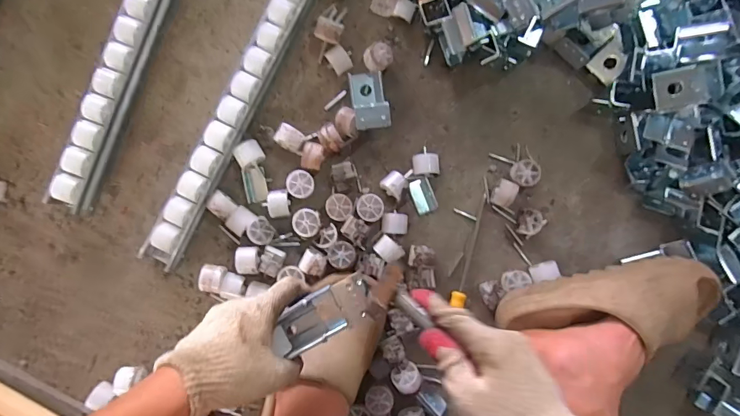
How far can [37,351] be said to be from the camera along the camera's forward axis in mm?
557

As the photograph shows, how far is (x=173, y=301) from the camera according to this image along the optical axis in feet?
1.846

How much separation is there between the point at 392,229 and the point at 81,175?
1.304ft

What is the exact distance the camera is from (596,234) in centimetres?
57.1

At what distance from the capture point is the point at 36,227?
56.6 centimetres

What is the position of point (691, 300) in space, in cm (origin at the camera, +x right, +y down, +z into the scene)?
(35.9, 10.3, 47.1)

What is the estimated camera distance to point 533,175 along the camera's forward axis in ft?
1.799

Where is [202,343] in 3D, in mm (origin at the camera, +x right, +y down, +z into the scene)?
(-137, 111, 346)

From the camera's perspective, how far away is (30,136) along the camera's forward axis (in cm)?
55.9

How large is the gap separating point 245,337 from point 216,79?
375 millimetres

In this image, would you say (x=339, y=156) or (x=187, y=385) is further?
(x=339, y=156)

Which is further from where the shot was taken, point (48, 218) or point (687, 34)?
point (48, 218)

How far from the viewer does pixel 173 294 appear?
56.3 centimetres

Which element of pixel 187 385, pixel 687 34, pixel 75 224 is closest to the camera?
pixel 187 385

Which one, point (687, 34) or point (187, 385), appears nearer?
point (187, 385)

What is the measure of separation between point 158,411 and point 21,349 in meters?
0.395

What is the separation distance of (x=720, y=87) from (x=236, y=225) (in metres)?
0.620

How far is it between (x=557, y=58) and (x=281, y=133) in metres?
0.387

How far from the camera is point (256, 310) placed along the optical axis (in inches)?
14.78

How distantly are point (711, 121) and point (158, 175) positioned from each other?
0.719 metres

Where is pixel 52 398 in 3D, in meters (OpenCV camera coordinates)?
(-0.417, 0.251, 0.556)

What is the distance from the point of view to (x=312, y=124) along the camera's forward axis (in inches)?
22.60

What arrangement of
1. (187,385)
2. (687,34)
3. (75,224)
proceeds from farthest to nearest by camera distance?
(75,224)
(687,34)
(187,385)
